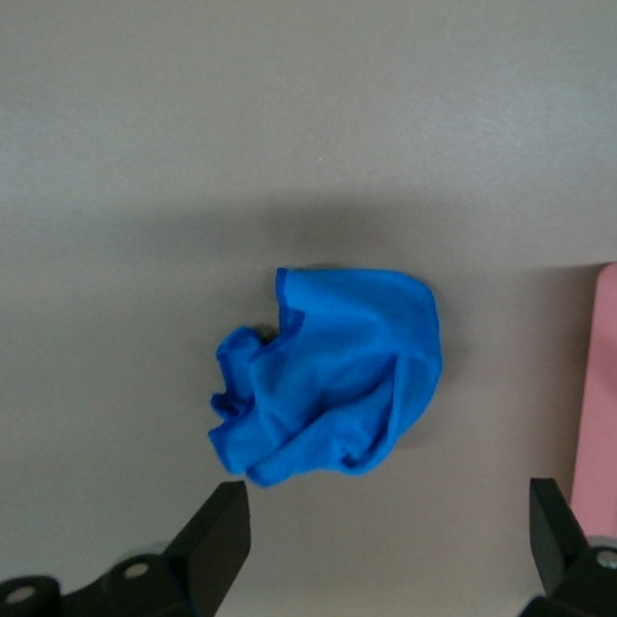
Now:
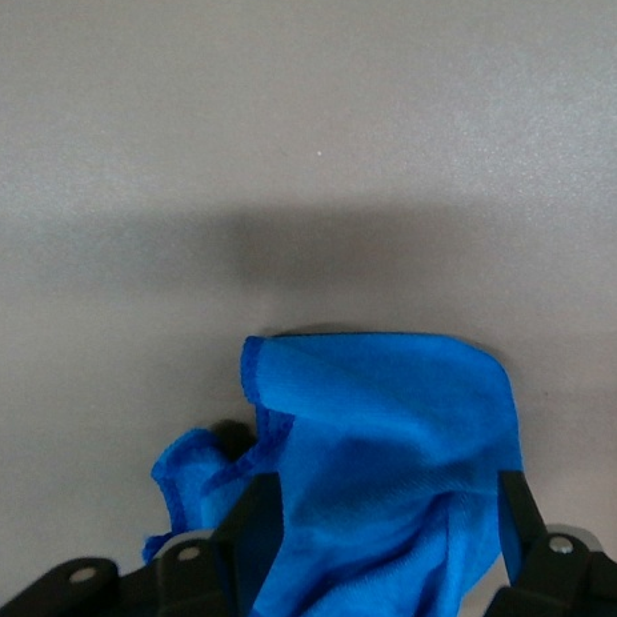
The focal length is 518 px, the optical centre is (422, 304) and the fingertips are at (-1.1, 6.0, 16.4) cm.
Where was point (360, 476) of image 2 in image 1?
[343, 348]
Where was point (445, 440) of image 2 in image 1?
[392, 326]
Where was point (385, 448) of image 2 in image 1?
[357, 330]
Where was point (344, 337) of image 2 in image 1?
[334, 271]
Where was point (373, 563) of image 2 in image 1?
[351, 401]
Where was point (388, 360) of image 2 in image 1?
[360, 283]
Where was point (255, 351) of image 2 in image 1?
[283, 274]
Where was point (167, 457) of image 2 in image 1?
[227, 342]
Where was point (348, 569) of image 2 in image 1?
[336, 404]
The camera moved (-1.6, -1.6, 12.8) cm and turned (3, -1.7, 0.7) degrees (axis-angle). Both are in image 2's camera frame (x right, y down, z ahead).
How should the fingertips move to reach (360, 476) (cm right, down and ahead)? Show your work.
In image 1: (343, 348)
Lens distortion: small
With the camera's turn undone = (343, 348) rotated by (-3, 1.7, -0.7) degrees = (359, 376)
Disparity in y = 376 - 476 = -100 px
Pixels from centre = 376 - 304 = 72 px
Depth = (focal length * move down - pixels from centre * move ahead) / disparity = (518 * (-1.6) - 72 * 12.8) / (-100) = (-828.8 - 921.6) / (-100) = -1750.4 / (-100) = 17.5 cm
Right of the camera = (x - centre x) * depth / focal length = (360 - 422) * 17.5 / 518 = -2.1 cm
Down from the camera = (y - centre y) * depth / focal length = (476 - 304) * 17.5 / 518 = 5.8 cm
From the fingertips = (right, down, depth) - fingertips = (-2.1, 5.8, 17.5) - (-1.1, 6.0, 16.4) = (-1.0, -0.2, 1.1) cm
If I closed now, would that point be between the fingertips? maybe
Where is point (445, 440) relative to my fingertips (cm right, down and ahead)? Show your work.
In image 1: (392, 326)
Lens distortion: small
With the camera's turn undone = (392, 326) rotated by (-3, 1.7, -0.7) degrees = (408, 353)
Disparity in y = 353 - 440 = -87 px
Pixels from centre = 353 - 304 = 49 px
Depth = (focal length * move down - pixels from centre * move ahead) / disparity = (518 * (-1.6) - 49 * 12.8) / (-87) = (-828.8 - 627.2) / (-87) = -1456 / (-87) = 16.7 cm
Right of the camera = (x - centre x) * depth / focal length = (445 - 422) * 16.7 / 518 = 0.7 cm
Down from the camera = (y - centre y) * depth / focal length = (440 - 304) * 16.7 / 518 = 4.4 cm
From the fingertips = (right, down, depth) - fingertips = (0.7, 4.4, 16.7) - (-1.1, 6.0, 16.4) = (1.8, -1.6, 0.3) cm
If I closed now, would that point be between the fingertips? maybe
